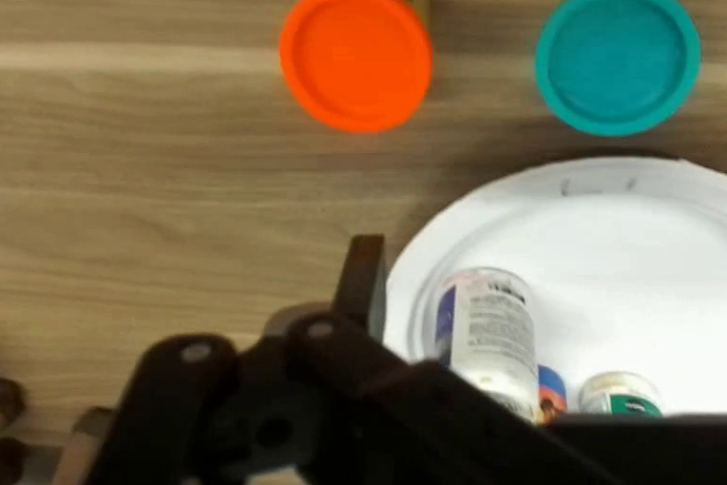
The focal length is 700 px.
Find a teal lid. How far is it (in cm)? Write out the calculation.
Pixel: (618, 49)
Endpoints: (536, 57), (699, 57)
Apparent size = 699 - 536 = 163 px
Actual size ~ 5.0 cm
Depth = focal length * actual size / apparent size = 700 * 5.0 / 163 = 21.5 cm
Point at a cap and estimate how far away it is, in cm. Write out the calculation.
Pixel: (352, 38)
Endpoints: (279, 56), (430, 56)
Apparent size = 430 - 279 = 151 px
Actual size ~ 5.0 cm
Depth = focal length * actual size / apparent size = 700 * 5.0 / 151 = 23.2 cm
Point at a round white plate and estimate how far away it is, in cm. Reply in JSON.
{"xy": [631, 235], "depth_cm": 31.4}
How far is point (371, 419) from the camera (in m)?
0.092
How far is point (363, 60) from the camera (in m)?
0.230
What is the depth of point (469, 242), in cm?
31.2
